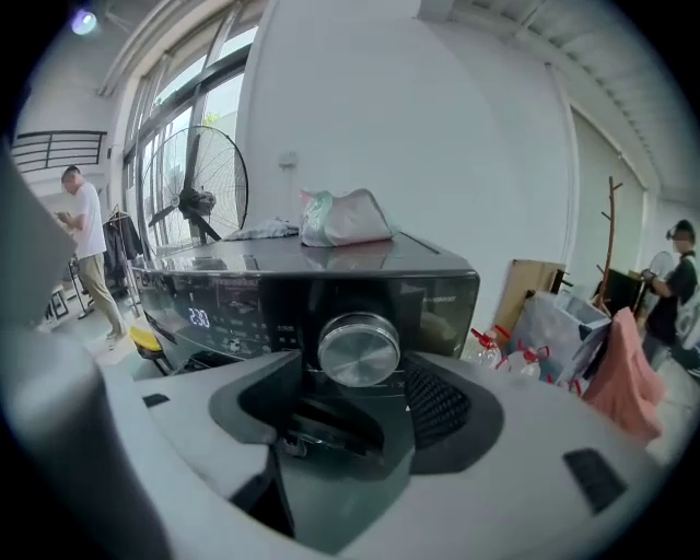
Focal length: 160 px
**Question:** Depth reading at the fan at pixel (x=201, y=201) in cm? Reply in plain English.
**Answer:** The depth of the fan at pixel (x=201, y=201) is 74.5 cm.

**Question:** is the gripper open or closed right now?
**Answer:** the gripper is open.

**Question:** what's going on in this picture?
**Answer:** a fisheye view from a gripper facing the front of a dark appliance with a round silver knob and a lit display, in a white-walled room with a big fan by the window and a person standing on each side.

